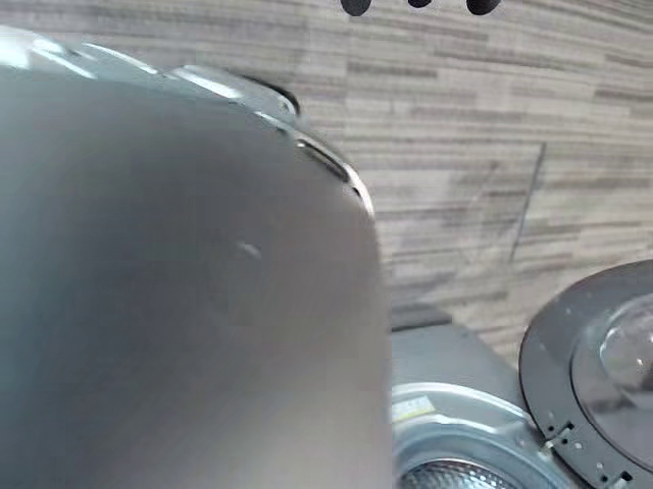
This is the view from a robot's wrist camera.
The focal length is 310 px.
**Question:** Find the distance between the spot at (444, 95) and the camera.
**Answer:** about 62.4 centimeters

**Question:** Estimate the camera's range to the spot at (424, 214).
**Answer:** about 72.2 centimeters

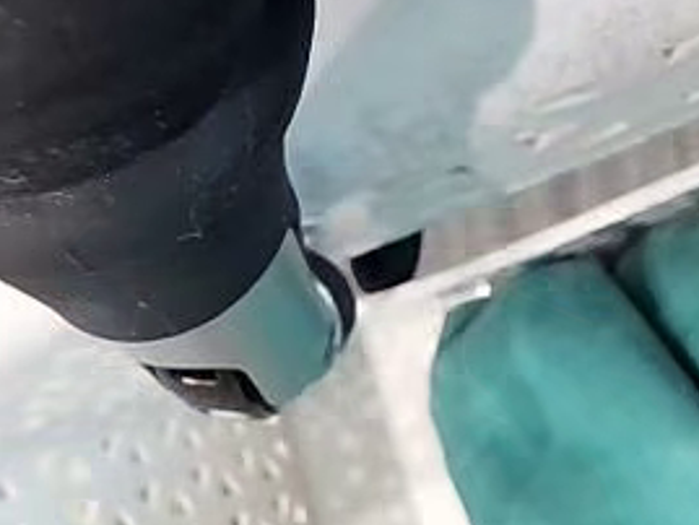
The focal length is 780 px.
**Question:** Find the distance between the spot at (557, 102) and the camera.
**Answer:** about 9.4 centimeters

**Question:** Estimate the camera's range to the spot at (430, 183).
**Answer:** about 10.7 centimeters

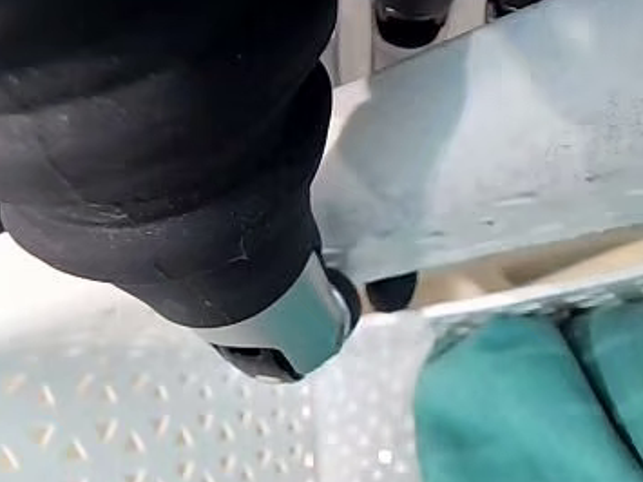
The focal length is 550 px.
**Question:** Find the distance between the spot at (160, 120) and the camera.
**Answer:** about 5.3 centimeters

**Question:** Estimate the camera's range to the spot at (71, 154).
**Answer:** about 5.5 centimeters

